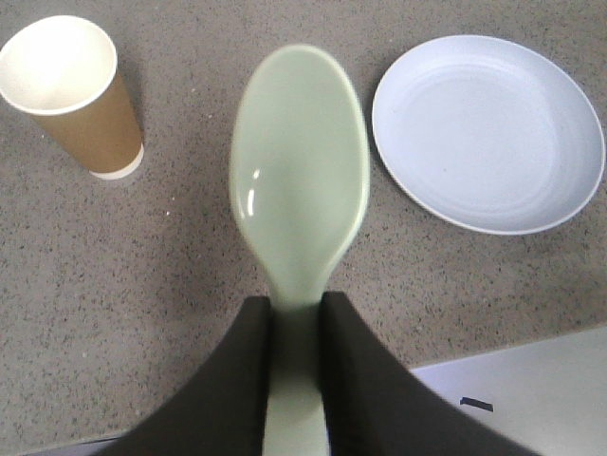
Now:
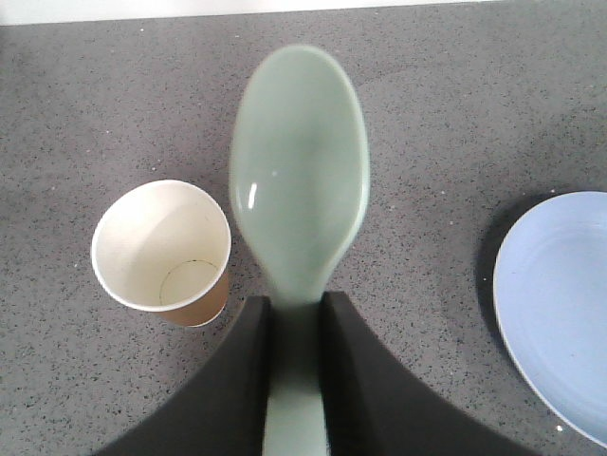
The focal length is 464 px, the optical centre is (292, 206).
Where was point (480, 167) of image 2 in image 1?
[367, 32]
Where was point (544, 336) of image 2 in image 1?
[418, 156]
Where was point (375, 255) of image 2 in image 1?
hidden
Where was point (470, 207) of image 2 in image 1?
[358, 65]
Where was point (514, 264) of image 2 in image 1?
[392, 102]
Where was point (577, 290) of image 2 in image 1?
[447, 119]
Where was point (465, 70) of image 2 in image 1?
out of view
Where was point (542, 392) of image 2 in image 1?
[411, 192]
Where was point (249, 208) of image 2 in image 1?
moved
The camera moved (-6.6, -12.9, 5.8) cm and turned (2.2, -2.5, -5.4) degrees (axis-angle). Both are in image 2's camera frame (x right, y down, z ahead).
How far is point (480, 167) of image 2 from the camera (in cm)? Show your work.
In image 1: (367, 32)
Lens distortion: small
Without the rotation = (367, 32) rotated by (-2.2, 2.5, 5.4) degrees = (402, 59)
Disparity in y = 59 - 167 = -108 px
Pixels from centre = 59 - 206 = -147 px
Depth = (focal length × move down - pixels from centre × move ahead) / disparity = (464 × (-12.9) - (-147) × 5.8) / (-108) = (-5985.6 - (-852.6)) / (-108) = -5133 / (-108) = 47.5 cm
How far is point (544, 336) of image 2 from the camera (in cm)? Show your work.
In image 1: (418, 156)
Lens distortion: small
Without the rotation = (418, 156) rotated by (-2.2, 2.5, 5.4) degrees = (443, 187)
Disparity in y = 187 - 336 = -149 px
Pixels from centre = 187 - 206 = -19 px
Depth = (focal length × move down - pixels from centre × move ahead) / disparity = (464 × (-12.9) - (-19) × 5.8) / (-149) = (-5985.6 - (-110.2)) / (-149) = -5875.4 / (-149) = 39.4 cm
